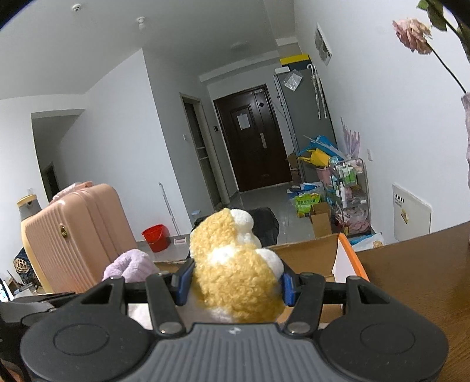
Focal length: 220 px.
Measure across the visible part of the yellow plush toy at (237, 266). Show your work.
Physical span: about 4.8 cm
Endpoints: (195, 268), (283, 265)
Span in the image = sqrt((283 - 195)^2 + (268 - 265)^2) = 88 px
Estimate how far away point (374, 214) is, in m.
1.507
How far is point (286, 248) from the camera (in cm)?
30.3
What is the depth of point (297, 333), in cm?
5.4
